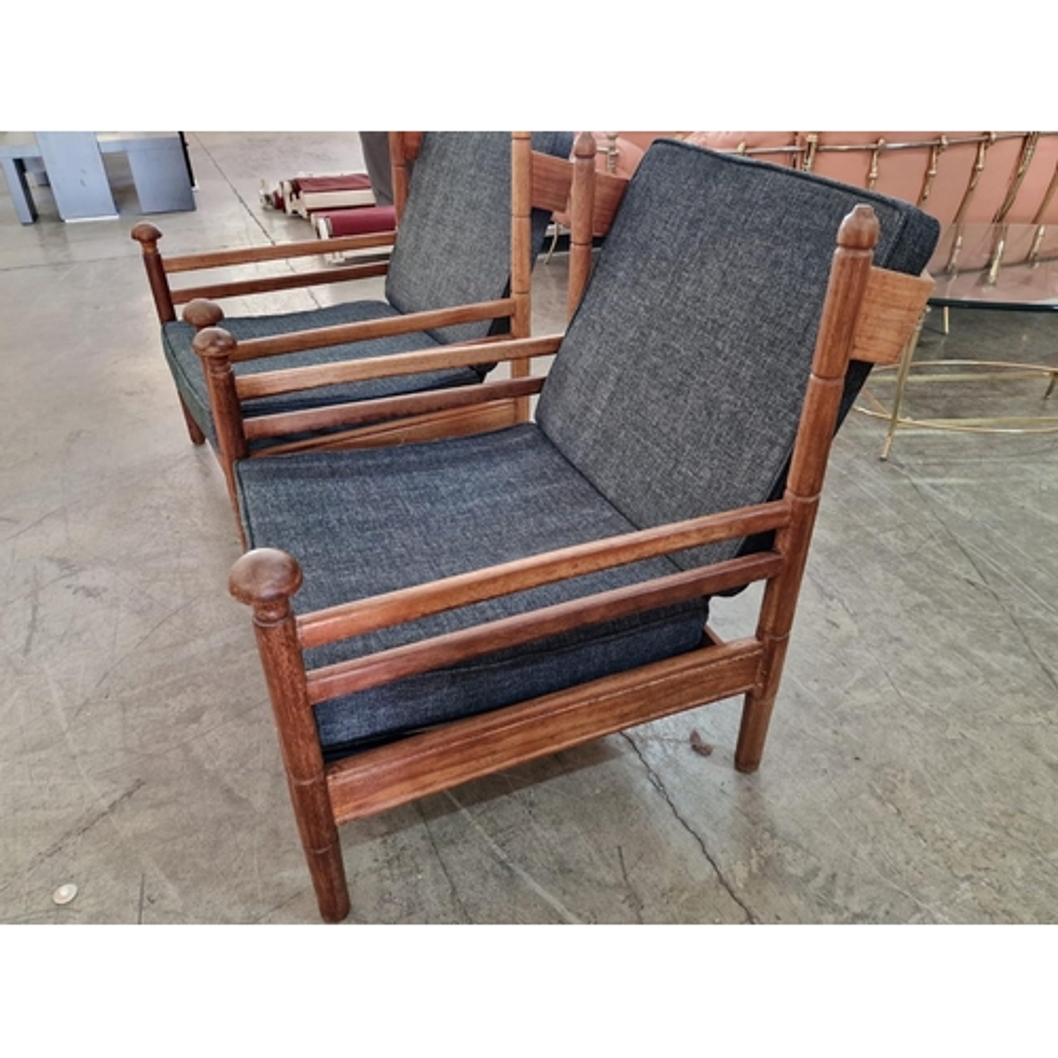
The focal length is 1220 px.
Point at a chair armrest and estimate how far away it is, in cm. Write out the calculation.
Location: (513, 585)
Opposite edges: (242, 602), (779, 555)
Size in pixels = sqrt((779 - 242)^2 + (602 - 555)^2) = 539 px
Physical size: about 61.1 cm
Depth = focal length * physical size / size in pixels = 1220 * 61.1 / 539 = 138.3 cm
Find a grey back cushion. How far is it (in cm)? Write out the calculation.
Location: (707, 331)
Opposite edges: (614, 504), (792, 170)
Size in pixels = sqrt((792 - 614)^2 + (504 - 170)^2) = 378 px
Physical size: about 52.1 cm
Depth = focal length * physical size / size in pixels = 1220 * 52.1 / 378 = 168.2 cm
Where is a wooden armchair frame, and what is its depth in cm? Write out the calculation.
Location: (599, 701)
Opposite edges: (295, 790), (929, 288)
Size in pixels = sqrt((929 - 295)^2 + (790 - 288)^2) = 809 px
Physical size: about 95.4 cm
Depth = focal length * physical size / size in pixels = 1220 * 95.4 / 809 = 143.9 cm
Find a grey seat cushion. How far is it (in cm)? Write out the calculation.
Location: (441, 540)
Opposite edges: (242, 511), (699, 633)
Size in pixels = sqrt((699 - 242)^2 + (633 - 511)^2) = 473 px
Physical size: about 67.2 cm
Depth = focal length * physical size / size in pixels = 1220 * 67.2 / 473 = 173.3 cm
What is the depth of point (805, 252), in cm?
152.0
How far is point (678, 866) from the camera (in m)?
1.63
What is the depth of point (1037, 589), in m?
2.12
